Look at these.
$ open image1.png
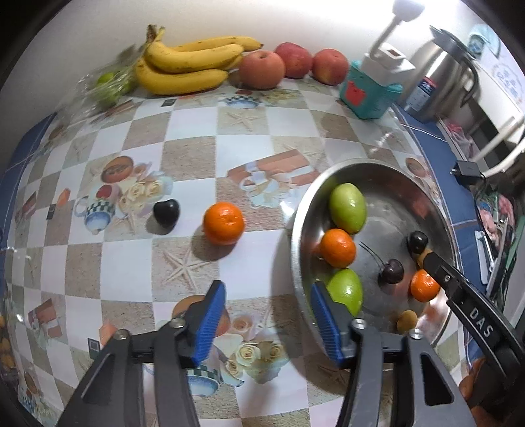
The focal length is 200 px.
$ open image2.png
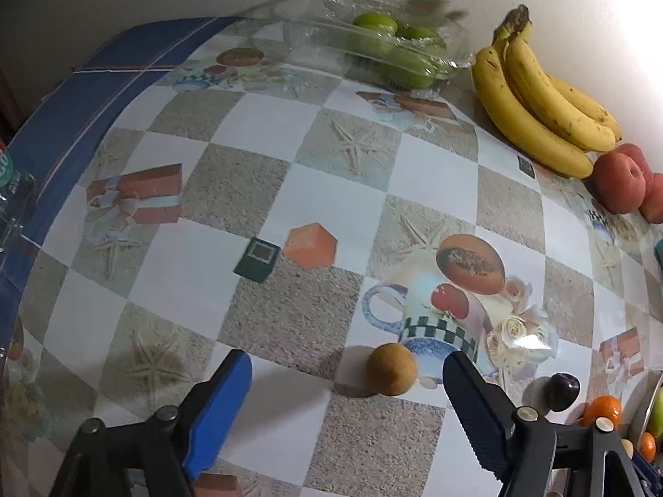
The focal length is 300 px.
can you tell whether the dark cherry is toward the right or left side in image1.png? left
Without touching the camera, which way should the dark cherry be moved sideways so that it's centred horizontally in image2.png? left
